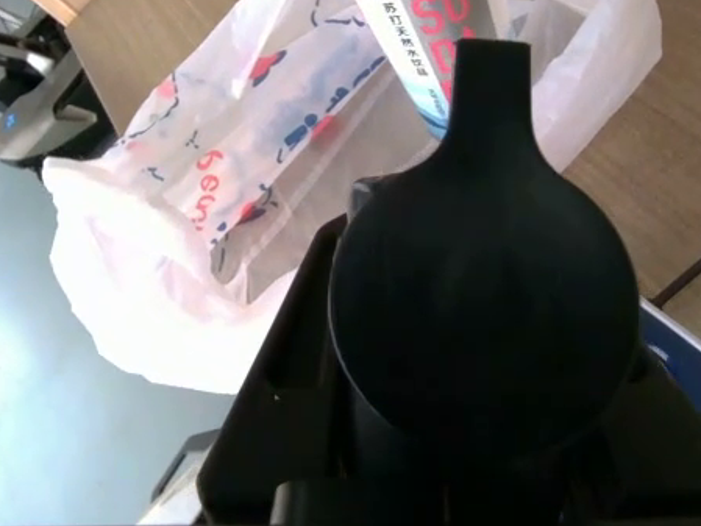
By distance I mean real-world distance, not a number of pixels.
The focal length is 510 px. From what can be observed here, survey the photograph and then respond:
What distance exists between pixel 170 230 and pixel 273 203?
0.115m

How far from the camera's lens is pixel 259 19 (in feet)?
1.026

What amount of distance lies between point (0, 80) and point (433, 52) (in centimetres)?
173.3

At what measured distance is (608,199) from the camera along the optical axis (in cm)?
27.0

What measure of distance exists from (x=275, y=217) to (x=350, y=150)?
7.2cm

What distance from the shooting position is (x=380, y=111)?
360 millimetres

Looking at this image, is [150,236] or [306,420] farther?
[150,236]

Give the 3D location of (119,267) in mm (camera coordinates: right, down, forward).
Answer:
(-120, 2, 275)

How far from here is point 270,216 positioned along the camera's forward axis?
14.59 inches

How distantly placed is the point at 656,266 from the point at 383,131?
19.4 cm

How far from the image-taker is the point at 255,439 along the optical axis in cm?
7.5

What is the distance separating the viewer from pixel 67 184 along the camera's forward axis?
0.274m

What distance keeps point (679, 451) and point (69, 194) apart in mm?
289

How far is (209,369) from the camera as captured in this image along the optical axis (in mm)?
289

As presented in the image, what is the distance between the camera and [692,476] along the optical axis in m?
0.068

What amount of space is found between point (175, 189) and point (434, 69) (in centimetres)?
18.0

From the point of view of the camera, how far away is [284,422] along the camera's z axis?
0.252 feet

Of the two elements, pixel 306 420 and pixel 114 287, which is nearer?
pixel 306 420

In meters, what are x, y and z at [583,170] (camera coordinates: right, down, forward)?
(0.134, -0.053, 0.282)

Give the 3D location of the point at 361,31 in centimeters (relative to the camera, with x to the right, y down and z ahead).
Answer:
(0.8, -15.5, 33.9)

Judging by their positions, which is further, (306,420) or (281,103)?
(281,103)
